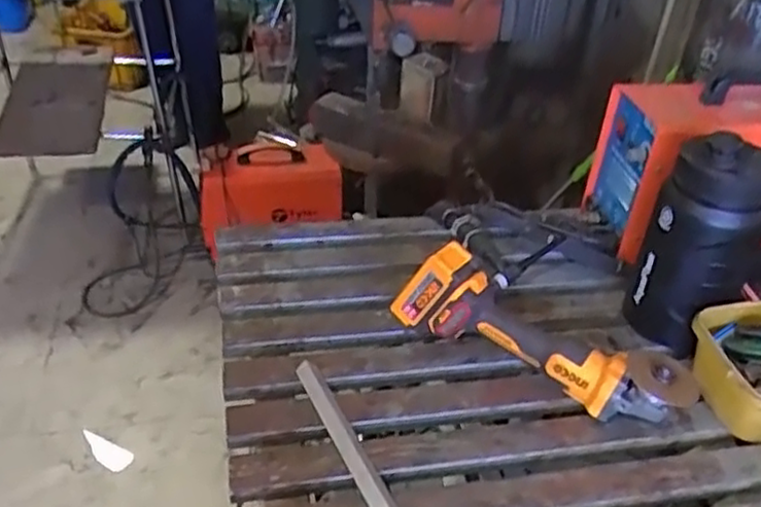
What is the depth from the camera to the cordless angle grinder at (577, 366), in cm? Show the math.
Opposite edges: (424, 260), (691, 405)
Real size parallel to the image plane: about 38.5 cm
Size in the image = sqrt((691 - 424)^2 + (405 - 260)^2) = 304 px
Focal length: about 740 px
Distance = focal length * real size / size in the image = 740 * 38.5 / 304 = 93.7 cm
